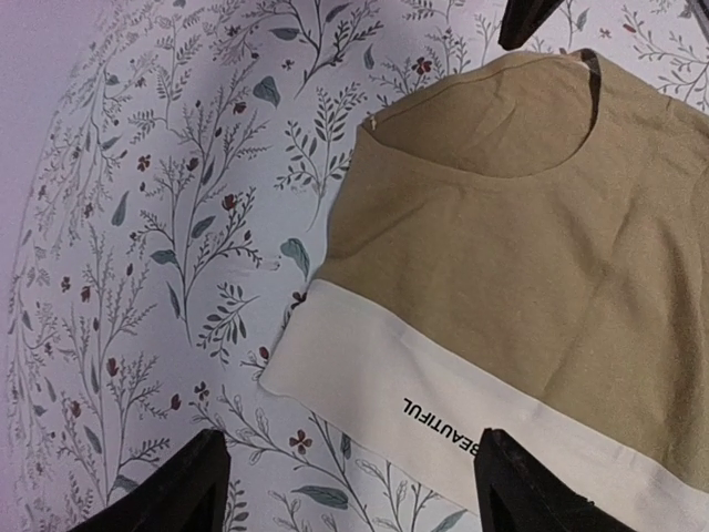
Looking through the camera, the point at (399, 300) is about 20.1 centimetres away.
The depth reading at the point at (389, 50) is 23.6 centimetres.
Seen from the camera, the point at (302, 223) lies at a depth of 22.8 centimetres.
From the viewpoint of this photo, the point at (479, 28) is 22.1 centimetres away.
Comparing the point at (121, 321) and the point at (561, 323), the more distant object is the point at (121, 321).
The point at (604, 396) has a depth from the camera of 16.0 centimetres.
